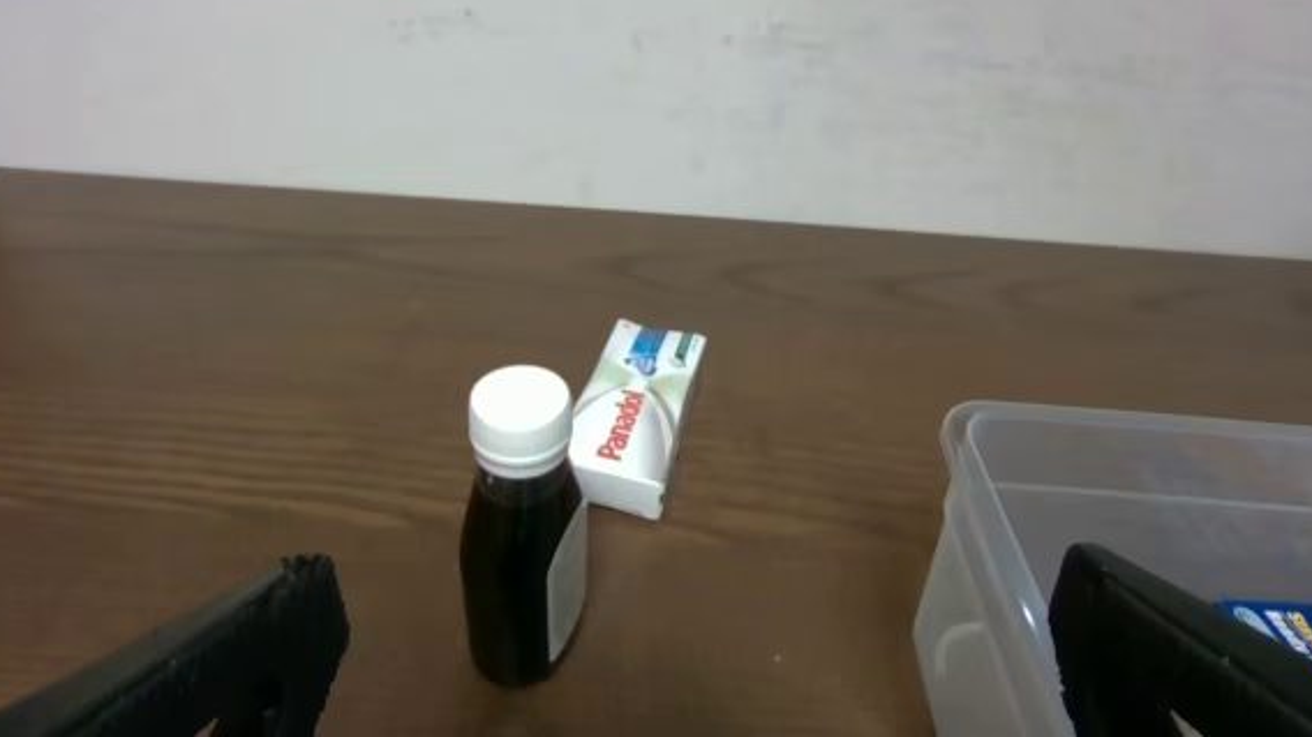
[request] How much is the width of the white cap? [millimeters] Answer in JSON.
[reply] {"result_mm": 29}
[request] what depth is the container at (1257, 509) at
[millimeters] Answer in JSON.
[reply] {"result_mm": 266}
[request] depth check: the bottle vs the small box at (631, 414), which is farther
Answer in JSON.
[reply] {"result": "small box"}
